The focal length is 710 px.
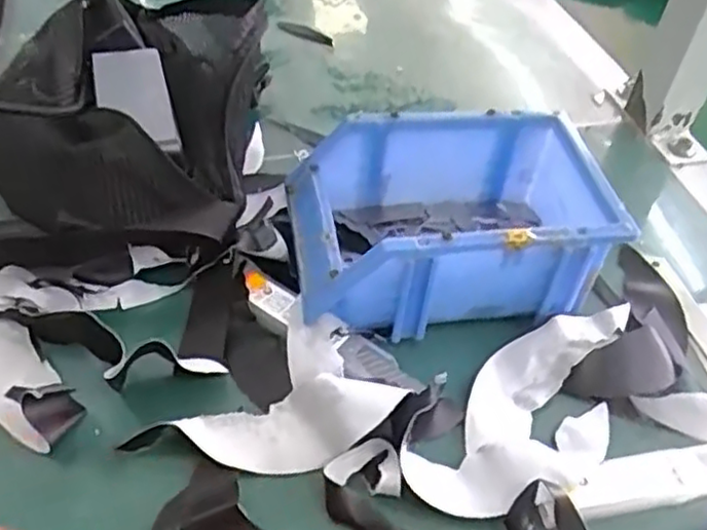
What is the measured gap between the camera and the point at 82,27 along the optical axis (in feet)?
1.75

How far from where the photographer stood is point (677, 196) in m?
0.56

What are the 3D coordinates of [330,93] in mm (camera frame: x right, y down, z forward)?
(-20, -145, 604)

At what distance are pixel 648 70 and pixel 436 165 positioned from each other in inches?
8.81

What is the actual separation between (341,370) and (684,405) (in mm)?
183

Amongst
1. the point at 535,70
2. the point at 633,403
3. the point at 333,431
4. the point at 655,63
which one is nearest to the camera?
the point at 333,431

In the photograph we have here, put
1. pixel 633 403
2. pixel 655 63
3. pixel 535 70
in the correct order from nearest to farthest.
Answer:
pixel 633 403, pixel 655 63, pixel 535 70

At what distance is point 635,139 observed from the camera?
0.57 meters

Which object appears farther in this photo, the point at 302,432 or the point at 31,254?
the point at 31,254

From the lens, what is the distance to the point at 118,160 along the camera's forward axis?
0.42 metres

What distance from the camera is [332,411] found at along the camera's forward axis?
35.8 cm

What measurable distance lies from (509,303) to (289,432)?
0.493 ft

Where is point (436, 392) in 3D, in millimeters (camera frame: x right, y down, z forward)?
(43, 67, 370)

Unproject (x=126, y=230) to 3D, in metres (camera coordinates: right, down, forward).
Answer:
(-0.128, -0.019, 0.401)

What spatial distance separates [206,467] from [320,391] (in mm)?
67

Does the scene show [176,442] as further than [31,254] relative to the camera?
No

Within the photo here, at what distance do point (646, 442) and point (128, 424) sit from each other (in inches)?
10.59

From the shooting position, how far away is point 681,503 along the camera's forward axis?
0.35 m

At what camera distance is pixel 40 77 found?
1.797 feet

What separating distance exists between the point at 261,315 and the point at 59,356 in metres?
0.11

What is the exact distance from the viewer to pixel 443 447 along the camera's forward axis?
1.217ft

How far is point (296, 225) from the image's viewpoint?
434 millimetres

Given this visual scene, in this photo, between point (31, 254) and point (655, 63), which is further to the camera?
point (655, 63)
